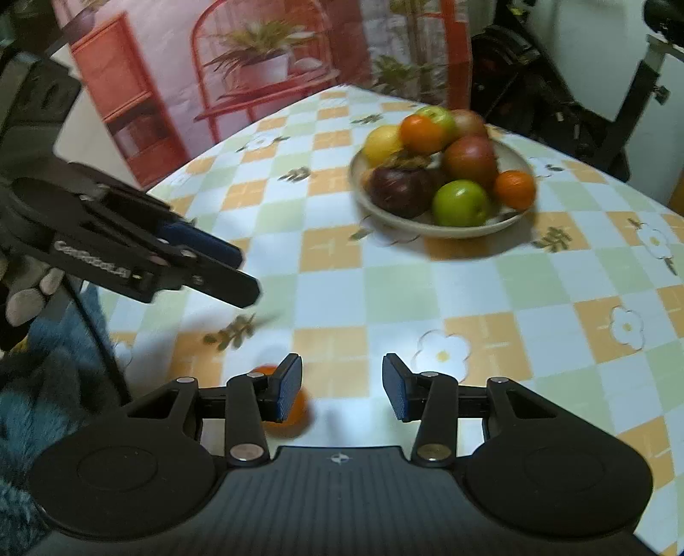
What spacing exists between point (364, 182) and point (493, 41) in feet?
3.429

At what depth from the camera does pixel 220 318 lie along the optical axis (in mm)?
254

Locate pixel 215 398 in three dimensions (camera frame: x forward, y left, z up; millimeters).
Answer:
(87, 38, -35)

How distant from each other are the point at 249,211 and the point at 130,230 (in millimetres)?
224

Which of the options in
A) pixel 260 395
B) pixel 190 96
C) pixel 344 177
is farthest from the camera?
pixel 190 96

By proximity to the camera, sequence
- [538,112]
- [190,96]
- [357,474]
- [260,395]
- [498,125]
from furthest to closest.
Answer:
[498,125] → [538,112] → [190,96] → [260,395] → [357,474]

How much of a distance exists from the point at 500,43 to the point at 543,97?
0.394m

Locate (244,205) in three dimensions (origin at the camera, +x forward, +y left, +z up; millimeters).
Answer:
(350, 110, 89)

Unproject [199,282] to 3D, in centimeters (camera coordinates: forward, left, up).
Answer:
(15.1, 7.1, 0.0)

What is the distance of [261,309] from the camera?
253 millimetres

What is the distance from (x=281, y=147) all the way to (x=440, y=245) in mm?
290

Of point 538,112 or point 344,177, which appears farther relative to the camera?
point 538,112

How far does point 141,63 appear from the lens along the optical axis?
1.958 ft

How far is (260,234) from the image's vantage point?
31.2cm

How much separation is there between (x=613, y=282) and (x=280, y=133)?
0.485m

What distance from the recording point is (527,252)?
0.239 meters

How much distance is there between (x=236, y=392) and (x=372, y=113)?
48.9 cm

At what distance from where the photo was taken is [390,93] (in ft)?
3.030

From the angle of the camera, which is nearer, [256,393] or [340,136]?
[256,393]

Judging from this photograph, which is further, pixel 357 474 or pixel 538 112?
pixel 538 112

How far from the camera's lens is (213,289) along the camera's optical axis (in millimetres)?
159

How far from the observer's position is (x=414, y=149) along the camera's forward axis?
0.248 meters

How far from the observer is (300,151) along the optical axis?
411 mm
